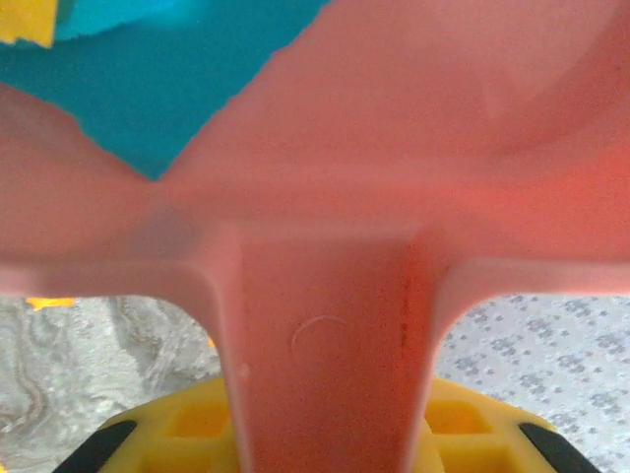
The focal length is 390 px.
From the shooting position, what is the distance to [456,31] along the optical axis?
0.213 feet

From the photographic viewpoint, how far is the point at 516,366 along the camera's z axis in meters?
0.788

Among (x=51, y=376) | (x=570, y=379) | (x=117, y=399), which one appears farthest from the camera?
(x=570, y=379)

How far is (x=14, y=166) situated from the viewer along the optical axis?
0.060m

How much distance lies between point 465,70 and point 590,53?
21mm

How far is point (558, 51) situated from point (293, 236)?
56 millimetres

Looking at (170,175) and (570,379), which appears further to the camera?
(570,379)

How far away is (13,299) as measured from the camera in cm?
32.6

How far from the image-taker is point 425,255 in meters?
0.049

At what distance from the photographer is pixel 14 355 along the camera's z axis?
0.335 meters

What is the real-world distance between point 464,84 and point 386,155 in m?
0.018

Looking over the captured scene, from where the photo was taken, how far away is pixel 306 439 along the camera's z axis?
0.059 m

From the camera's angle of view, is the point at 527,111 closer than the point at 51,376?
Yes

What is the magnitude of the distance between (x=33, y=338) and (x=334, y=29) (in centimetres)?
40.8

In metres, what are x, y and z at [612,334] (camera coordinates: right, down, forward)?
(0.576, 0.191, 0.750)

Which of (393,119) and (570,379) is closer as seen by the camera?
(393,119)

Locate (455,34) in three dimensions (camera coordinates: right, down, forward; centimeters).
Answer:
(2.3, -3.4, 6.5)

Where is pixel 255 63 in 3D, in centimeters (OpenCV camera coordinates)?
(-1.1, -3.0, 6.7)

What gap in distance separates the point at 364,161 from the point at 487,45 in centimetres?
2.9

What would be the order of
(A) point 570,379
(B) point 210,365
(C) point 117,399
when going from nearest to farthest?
(C) point 117,399 → (B) point 210,365 → (A) point 570,379

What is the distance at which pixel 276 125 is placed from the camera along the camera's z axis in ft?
0.223

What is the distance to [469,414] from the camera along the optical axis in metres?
0.069

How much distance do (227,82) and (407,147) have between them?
0.033 meters
